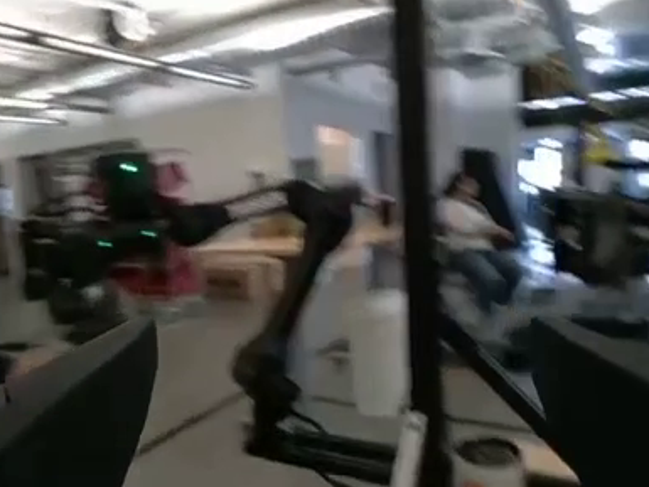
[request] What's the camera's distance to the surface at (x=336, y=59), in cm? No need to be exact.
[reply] About 449 centimetres from the camera.
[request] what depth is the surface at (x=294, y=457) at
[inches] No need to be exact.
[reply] That's 31 inches.
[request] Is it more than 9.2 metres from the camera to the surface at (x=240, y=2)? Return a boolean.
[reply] False
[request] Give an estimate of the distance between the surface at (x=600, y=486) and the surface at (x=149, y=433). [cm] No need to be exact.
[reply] Looks like 292 centimetres.
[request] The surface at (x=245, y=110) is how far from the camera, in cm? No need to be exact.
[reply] Around 446 centimetres.
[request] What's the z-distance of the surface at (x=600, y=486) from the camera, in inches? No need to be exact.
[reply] I'd say 3 inches.
